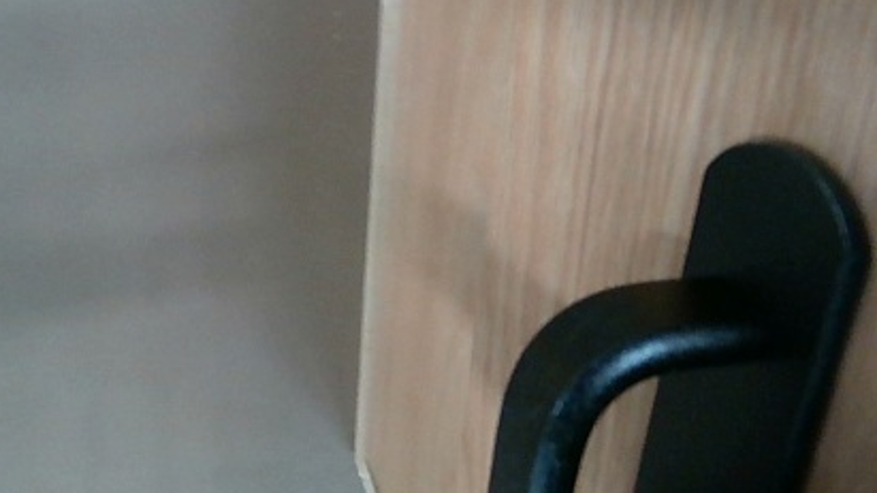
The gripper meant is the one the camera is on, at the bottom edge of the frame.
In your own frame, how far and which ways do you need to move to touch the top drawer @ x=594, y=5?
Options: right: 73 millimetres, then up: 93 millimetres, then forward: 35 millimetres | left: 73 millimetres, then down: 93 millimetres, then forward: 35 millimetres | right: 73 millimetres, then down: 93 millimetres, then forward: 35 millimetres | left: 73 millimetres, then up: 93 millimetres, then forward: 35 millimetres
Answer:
right: 73 millimetres, then up: 93 millimetres, then forward: 35 millimetres
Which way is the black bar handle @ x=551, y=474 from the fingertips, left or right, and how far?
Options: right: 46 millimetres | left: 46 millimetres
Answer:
right: 46 millimetres
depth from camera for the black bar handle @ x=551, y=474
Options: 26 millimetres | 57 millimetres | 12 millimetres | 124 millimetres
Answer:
124 millimetres
